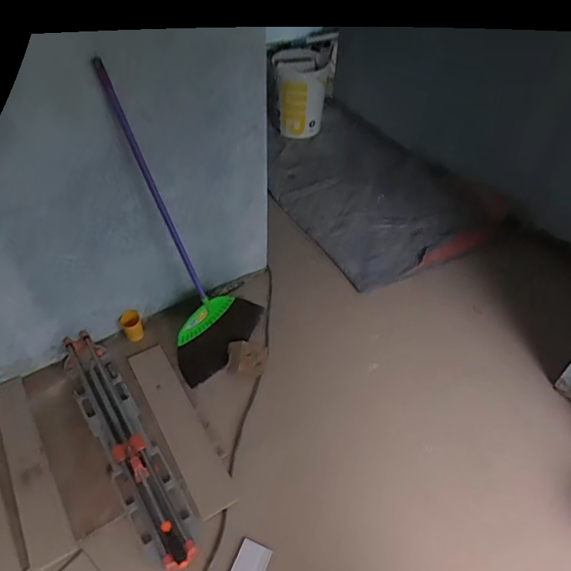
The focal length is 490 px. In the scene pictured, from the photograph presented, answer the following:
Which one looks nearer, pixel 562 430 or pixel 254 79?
pixel 254 79

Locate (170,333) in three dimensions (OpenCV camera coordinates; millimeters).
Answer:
(-387, 161, 1633)

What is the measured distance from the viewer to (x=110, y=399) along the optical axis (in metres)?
1.44

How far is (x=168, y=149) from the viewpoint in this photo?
1424mm

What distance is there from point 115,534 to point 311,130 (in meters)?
1.88

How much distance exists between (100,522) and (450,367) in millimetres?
1217

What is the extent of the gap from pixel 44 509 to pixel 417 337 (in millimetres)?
1304

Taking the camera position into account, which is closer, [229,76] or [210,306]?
[229,76]

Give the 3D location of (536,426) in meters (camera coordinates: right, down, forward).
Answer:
(0.812, 0.457, 1.574)

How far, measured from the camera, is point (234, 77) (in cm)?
131.1

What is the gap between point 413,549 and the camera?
4.720 ft

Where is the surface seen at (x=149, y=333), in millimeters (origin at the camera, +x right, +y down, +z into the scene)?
(-459, 161, 1640)

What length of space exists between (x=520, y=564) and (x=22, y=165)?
1.71 meters

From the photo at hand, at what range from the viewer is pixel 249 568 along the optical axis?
48.98 inches

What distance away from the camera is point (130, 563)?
1210 mm

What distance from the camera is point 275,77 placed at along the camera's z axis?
2377mm

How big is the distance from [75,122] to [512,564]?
1.66m

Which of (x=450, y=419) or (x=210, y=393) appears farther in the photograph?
(x=450, y=419)

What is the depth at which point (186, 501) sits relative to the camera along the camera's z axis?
1303 mm

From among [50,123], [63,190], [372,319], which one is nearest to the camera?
[50,123]

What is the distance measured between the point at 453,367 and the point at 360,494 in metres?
0.56

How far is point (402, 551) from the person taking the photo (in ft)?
4.71

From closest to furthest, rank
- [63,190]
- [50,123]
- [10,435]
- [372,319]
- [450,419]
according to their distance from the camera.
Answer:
[50,123] → [63,190] → [10,435] → [450,419] → [372,319]
